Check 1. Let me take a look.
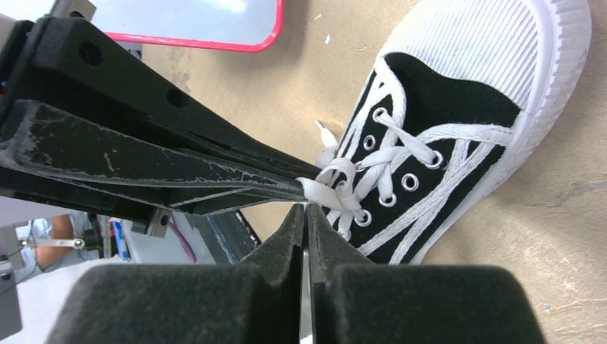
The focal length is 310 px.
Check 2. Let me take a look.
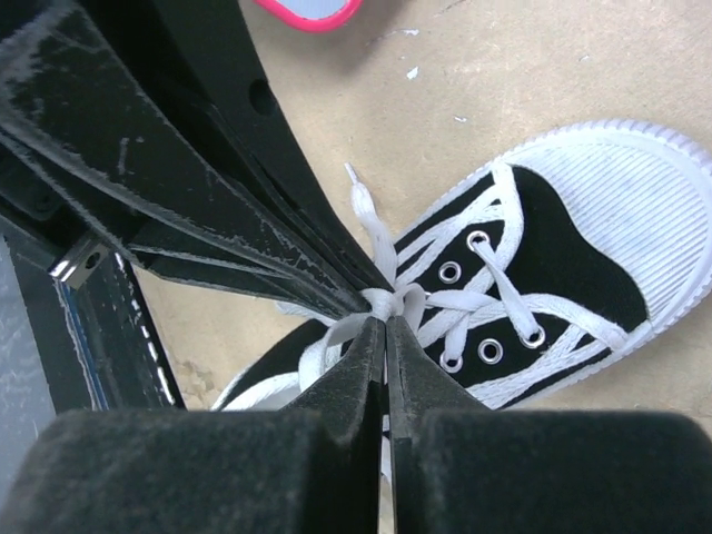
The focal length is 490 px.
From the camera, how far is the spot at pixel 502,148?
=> 22 cm
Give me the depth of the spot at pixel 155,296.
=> 33 cm
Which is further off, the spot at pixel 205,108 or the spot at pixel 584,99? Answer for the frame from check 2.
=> the spot at pixel 584,99
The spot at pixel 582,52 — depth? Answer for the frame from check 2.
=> 20 cm
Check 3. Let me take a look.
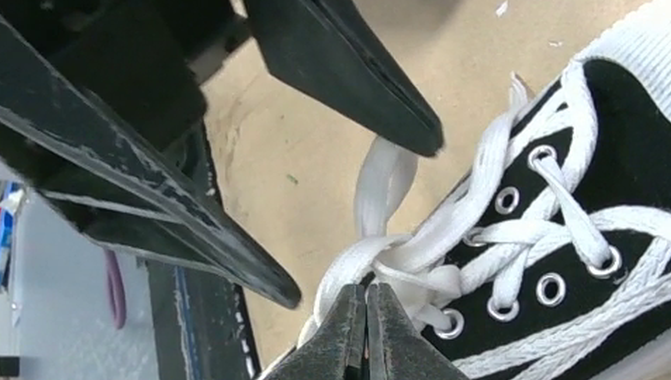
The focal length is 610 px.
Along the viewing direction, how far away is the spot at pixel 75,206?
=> 18 cm
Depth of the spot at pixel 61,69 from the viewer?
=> 17 cm
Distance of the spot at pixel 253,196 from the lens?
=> 41 cm
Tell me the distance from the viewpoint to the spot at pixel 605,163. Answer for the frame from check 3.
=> 16 cm
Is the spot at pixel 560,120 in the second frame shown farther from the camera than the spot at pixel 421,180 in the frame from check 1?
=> yep
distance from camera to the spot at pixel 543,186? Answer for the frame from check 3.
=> 17 cm
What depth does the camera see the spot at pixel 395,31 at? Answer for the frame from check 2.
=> 25 cm
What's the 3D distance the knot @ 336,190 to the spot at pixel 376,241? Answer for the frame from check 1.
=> 3 cm
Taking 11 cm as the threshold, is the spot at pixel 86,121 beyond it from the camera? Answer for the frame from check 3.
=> yep
